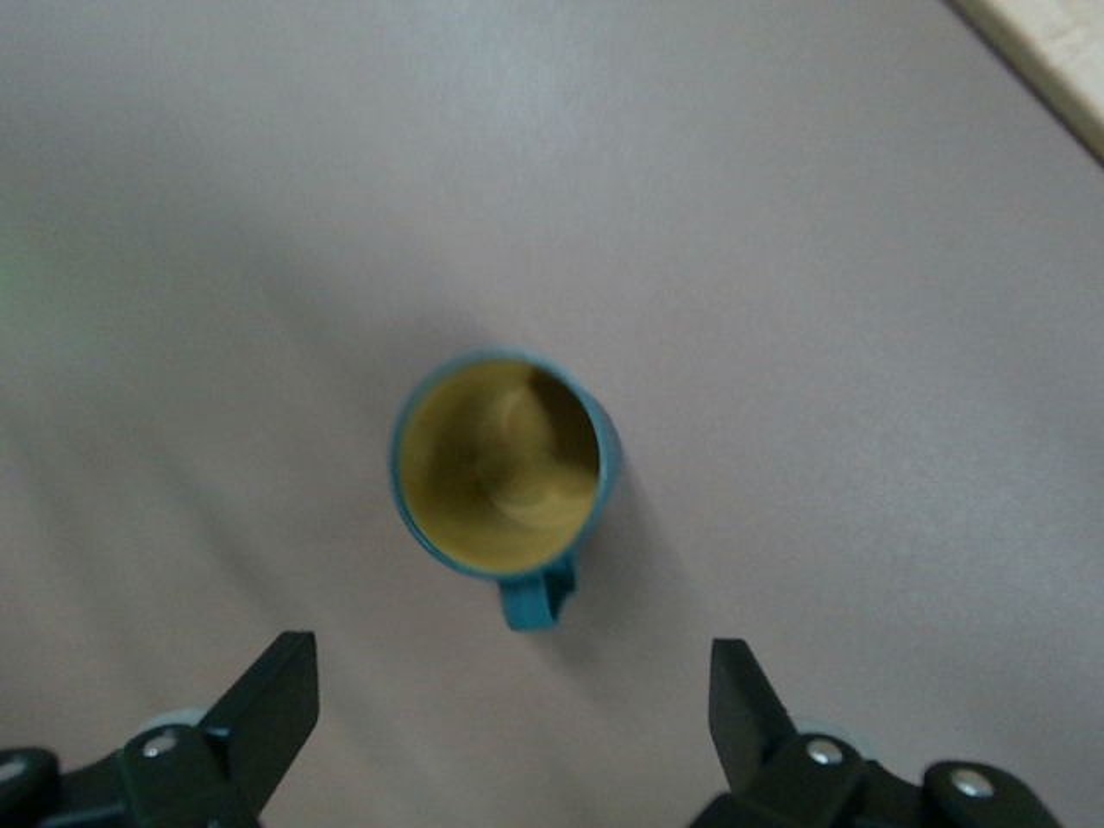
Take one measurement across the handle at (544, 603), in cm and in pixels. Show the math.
Real size ≈ 2.0 cm
Opposite edges: (533, 574), (553, 624)
Size in the image = √((553 − 533)² + (624 − 574)²) = 54 px
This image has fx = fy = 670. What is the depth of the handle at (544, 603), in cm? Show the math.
Depth = focal length × real size ÷ size in the image = 670 × 2.0 ÷ 54 = 24.8 cm
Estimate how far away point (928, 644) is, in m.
0.299
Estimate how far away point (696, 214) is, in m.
0.322
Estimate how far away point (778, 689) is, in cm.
31.0
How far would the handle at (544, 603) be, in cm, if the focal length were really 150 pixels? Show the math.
Depth = focal length × real size ÷ size in the image = 150 × 2.0 ÷ 54 = 5.6 cm
